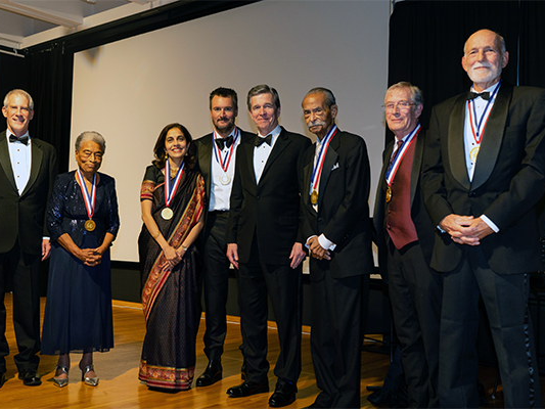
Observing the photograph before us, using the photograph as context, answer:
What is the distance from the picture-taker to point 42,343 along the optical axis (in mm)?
3200

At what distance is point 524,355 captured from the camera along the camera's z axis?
220 centimetres

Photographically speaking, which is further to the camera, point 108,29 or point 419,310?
point 108,29

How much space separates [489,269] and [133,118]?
5916 mm

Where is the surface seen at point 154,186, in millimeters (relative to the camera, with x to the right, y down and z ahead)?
(-723, -110, 3316)

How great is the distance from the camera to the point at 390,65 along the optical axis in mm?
4870

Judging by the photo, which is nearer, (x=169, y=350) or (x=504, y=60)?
(x=504, y=60)

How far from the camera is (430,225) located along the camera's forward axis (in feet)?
8.72

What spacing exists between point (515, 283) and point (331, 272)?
0.88 m

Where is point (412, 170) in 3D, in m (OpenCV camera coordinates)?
(0.70, -0.17, 2.72)

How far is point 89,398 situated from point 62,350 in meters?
0.36

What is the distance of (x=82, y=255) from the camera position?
322cm

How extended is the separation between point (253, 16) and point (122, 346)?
3811 millimetres

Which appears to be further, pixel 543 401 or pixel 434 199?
pixel 543 401

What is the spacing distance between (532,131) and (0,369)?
10.5 feet

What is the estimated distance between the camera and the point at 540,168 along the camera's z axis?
221 cm

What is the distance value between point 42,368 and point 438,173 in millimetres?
2900

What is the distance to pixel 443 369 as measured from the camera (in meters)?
2.41

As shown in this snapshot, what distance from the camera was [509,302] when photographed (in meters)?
2.22

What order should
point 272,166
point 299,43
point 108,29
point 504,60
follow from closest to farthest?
point 504,60
point 272,166
point 299,43
point 108,29

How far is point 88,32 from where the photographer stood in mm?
7765

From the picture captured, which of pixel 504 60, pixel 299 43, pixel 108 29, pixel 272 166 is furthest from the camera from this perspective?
pixel 108 29

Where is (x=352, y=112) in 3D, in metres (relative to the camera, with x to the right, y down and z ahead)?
(0.78, -0.89, 5.29)
